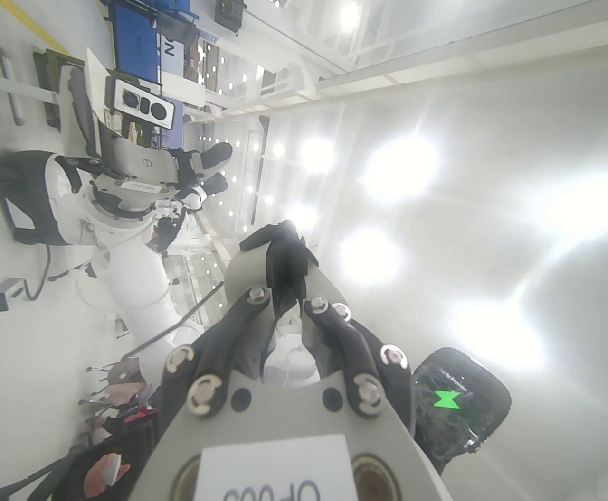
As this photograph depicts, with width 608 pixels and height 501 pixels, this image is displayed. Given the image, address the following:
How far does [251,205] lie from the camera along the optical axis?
7.640 meters

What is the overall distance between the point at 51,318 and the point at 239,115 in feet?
24.145

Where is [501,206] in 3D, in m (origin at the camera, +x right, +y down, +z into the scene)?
(3.358, -0.678, 3.406)

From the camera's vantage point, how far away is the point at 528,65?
3183mm

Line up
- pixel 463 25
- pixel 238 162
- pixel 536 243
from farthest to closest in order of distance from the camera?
pixel 238 162 > pixel 463 25 > pixel 536 243

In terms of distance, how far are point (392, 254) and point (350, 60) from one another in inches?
197.34

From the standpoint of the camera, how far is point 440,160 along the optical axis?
157.83 inches

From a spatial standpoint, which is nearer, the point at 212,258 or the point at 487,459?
the point at 487,459

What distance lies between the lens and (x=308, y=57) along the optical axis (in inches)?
217.15

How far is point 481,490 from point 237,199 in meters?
8.743

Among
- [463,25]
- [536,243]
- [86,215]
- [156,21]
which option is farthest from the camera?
[156,21]

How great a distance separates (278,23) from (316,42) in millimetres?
990

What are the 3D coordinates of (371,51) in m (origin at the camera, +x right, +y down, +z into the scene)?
(1.843, -4.606, 4.957)

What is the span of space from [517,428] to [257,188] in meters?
7.824

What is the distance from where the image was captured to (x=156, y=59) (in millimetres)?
4726

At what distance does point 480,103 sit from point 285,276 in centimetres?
531.0

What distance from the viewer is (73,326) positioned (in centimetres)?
251.8

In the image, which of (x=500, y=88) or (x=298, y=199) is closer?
(x=500, y=88)

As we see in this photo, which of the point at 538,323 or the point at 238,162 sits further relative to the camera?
the point at 238,162

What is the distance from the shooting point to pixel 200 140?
281.33 inches

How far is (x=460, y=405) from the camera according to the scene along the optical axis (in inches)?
16.81

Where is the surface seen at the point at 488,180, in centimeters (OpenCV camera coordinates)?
(324.4, -112.2, 350.6)

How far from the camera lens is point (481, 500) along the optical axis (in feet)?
10.801
